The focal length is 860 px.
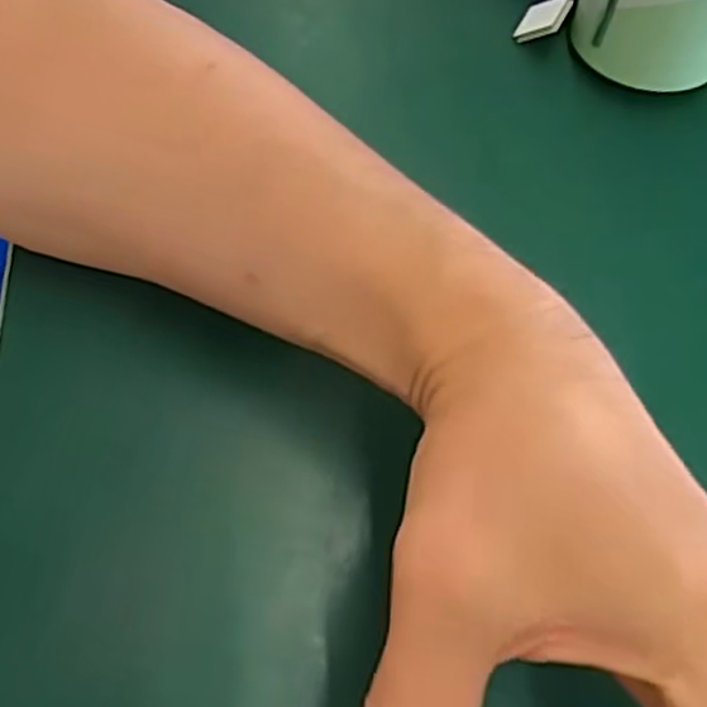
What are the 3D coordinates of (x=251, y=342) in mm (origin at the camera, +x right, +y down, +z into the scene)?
(-37, -5, 309)

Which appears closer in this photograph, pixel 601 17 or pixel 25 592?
pixel 25 592

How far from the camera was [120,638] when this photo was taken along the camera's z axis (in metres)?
0.277

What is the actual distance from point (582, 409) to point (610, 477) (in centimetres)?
1.7

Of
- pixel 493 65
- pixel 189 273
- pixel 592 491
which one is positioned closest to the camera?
pixel 592 491

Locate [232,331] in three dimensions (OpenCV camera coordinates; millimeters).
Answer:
(-44, -8, 308)

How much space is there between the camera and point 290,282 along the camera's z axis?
0.241m

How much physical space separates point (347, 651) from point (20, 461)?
120mm

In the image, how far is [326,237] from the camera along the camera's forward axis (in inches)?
9.20

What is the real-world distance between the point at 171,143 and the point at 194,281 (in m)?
0.048

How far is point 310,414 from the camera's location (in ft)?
0.985

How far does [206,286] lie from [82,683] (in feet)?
0.409

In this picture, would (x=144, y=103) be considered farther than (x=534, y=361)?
Yes

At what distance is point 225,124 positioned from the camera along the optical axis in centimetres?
23.8

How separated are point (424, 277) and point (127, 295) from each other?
126mm

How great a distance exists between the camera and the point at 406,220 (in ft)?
0.768

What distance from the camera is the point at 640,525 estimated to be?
19.2 centimetres

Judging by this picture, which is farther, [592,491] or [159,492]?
[159,492]

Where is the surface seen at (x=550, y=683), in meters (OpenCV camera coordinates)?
(0.059, 0.098, 0.294)

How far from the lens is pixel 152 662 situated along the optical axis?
10.90 inches

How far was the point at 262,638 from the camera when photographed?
0.282 m

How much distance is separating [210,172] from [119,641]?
148 millimetres

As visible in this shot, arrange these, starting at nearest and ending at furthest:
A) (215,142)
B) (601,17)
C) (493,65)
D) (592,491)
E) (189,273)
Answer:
(592,491) < (215,142) < (189,273) < (601,17) < (493,65)
